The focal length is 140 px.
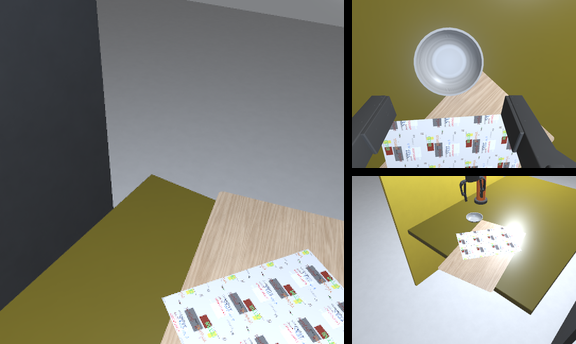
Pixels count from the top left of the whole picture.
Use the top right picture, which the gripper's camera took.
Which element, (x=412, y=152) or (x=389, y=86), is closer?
(x=389, y=86)

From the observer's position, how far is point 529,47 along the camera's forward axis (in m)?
0.237

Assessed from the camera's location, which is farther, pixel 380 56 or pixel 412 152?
pixel 412 152

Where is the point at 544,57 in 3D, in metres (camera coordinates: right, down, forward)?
(0.143, -0.047, 0.248)

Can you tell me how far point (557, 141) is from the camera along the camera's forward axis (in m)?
0.334

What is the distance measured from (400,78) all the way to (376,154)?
0.169 m

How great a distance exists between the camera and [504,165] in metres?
0.338

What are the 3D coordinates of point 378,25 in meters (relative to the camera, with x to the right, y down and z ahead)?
(-0.118, -0.080, 0.195)

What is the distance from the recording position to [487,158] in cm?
32.1

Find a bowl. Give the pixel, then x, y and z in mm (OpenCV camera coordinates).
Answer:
[448, 61], at (-24, -35, 222)

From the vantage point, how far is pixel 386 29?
198mm

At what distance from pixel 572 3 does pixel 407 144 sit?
379 mm

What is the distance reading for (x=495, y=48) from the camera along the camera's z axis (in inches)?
9.02

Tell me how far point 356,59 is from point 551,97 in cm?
34.9

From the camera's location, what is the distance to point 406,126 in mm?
259

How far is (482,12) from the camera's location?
20.7cm

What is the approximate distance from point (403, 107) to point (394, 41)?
0.110 meters
